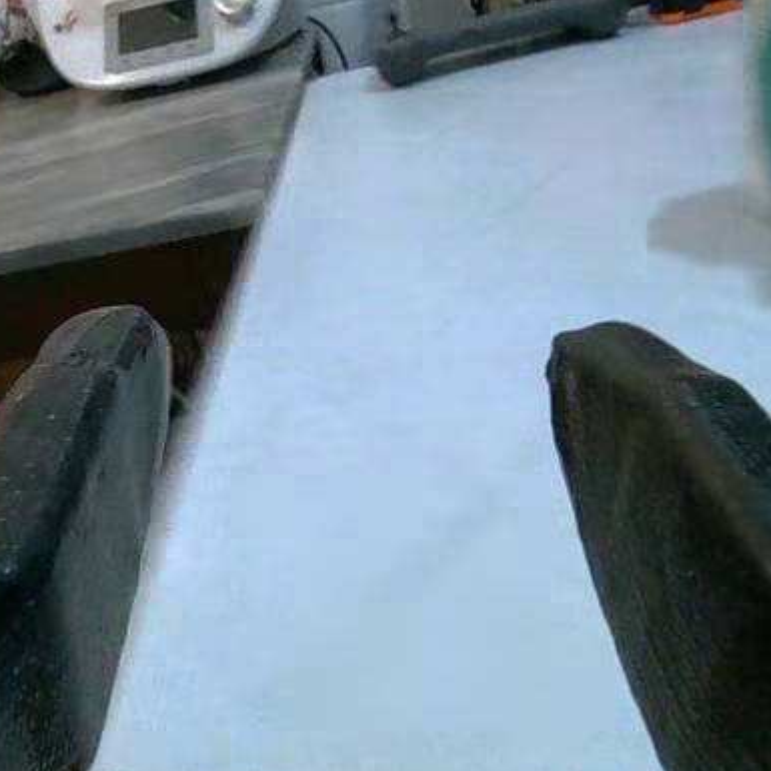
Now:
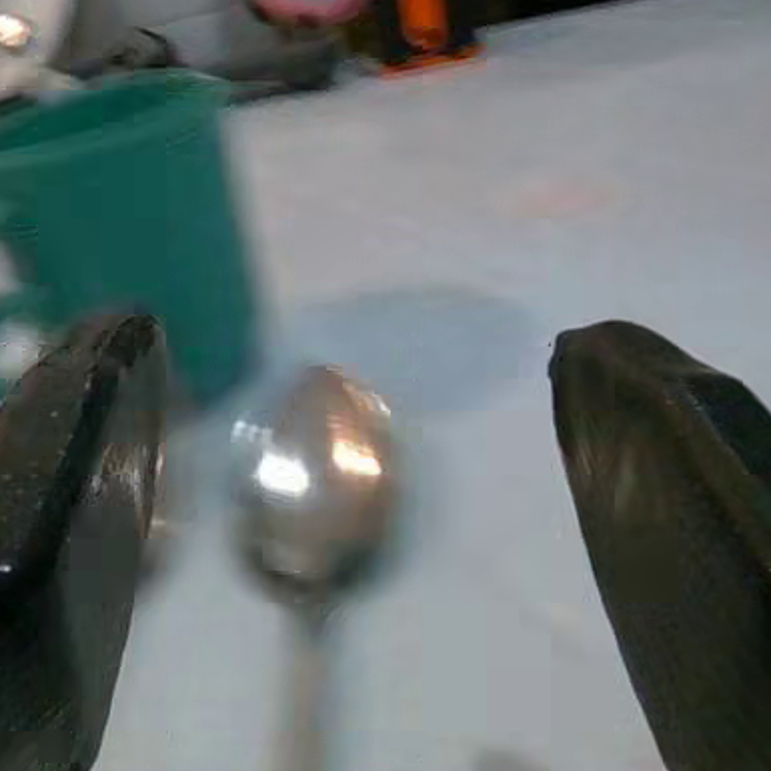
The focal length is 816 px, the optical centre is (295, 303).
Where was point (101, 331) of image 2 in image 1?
on the gripper
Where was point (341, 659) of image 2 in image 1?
out of view
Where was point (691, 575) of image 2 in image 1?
on the gripper
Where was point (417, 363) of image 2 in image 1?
out of view
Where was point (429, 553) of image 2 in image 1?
out of view
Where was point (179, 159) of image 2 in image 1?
out of view
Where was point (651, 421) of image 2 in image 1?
on the gripper
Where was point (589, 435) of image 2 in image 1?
on the gripper
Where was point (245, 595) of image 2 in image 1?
out of view
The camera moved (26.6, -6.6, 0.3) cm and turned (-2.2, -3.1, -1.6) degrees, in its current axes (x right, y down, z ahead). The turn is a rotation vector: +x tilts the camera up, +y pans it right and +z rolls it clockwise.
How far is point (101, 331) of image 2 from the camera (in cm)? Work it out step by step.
In image 1: it moves with the camera, so can't triangulate
Depth ≈ 8.7 cm
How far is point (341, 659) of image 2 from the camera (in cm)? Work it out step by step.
In image 1: out of view, so can't triangulate
Depth ≈ 16.8 cm
